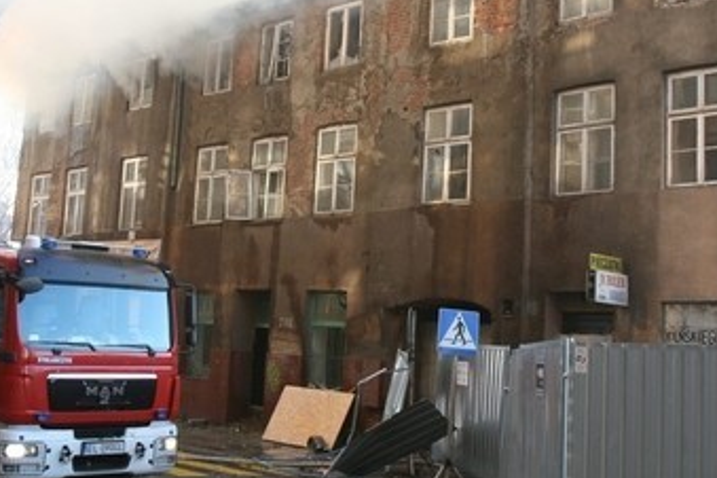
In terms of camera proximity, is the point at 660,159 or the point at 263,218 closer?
the point at 660,159

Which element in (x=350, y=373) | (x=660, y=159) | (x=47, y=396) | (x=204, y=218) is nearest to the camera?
(x=47, y=396)

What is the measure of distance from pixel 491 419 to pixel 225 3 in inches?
527

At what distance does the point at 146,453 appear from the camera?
10.8 meters

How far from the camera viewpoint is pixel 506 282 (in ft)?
58.4

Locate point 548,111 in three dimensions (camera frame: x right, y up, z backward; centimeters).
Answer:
(323, 218, -1771)

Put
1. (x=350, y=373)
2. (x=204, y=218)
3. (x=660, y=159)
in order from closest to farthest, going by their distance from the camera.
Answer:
(x=660, y=159) → (x=350, y=373) → (x=204, y=218)

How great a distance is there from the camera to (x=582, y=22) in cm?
1743

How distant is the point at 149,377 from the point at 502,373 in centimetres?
525

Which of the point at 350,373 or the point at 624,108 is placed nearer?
the point at 624,108

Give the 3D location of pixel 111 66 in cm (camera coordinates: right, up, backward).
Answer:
(-641, 446, -2650)

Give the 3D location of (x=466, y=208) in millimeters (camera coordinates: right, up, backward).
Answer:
(1917, 556, -18649)

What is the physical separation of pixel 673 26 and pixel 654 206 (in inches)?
112

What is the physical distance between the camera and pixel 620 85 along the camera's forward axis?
16.8m

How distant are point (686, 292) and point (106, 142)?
1679cm

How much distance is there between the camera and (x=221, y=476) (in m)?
14.8

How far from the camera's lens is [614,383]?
27.1 feet

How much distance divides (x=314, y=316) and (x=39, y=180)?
1273 cm

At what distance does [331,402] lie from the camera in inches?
750

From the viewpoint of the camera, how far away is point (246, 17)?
78.6 feet

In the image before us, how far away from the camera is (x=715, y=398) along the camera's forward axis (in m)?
7.30

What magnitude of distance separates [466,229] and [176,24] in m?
9.85

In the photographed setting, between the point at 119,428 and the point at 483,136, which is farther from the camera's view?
the point at 483,136
